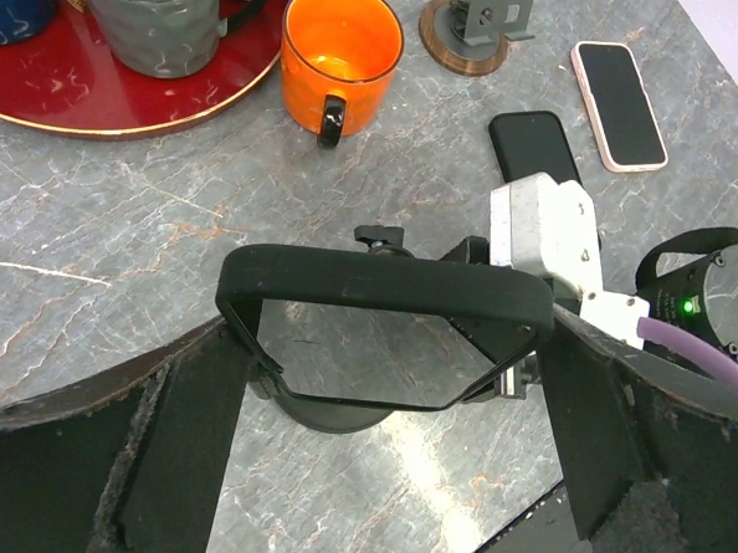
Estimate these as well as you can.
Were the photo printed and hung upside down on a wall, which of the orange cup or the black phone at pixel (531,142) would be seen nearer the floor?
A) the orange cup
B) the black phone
A
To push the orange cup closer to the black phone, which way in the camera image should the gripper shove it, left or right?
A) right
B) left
A
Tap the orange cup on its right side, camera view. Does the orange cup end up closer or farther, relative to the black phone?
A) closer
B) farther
B
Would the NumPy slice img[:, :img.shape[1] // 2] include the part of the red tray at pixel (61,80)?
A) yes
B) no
A
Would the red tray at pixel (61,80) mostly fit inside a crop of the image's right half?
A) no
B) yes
A
